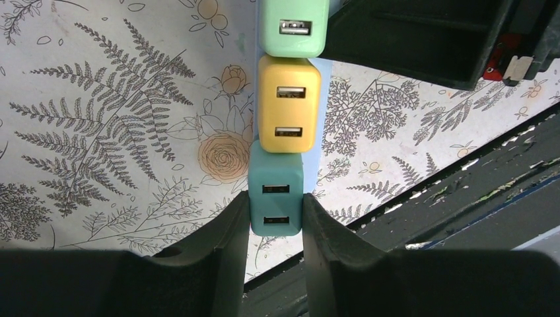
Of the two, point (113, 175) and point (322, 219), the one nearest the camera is point (322, 219).
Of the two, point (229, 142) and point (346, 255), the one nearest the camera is point (346, 255).
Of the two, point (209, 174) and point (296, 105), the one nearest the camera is point (296, 105).
